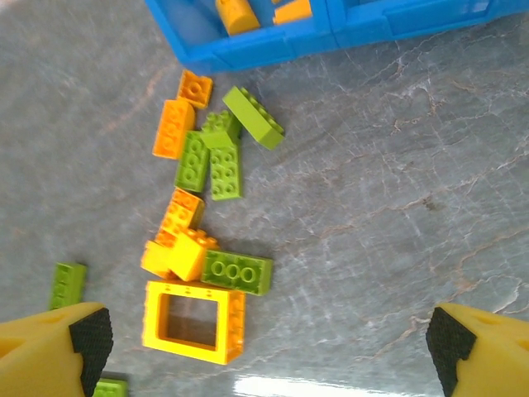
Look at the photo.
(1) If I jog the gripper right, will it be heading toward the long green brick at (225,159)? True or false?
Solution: False.
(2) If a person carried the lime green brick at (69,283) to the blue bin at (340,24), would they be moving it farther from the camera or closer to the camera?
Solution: Closer.
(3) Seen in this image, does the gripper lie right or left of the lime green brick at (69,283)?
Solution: Right.
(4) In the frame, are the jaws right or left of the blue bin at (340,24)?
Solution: Left.
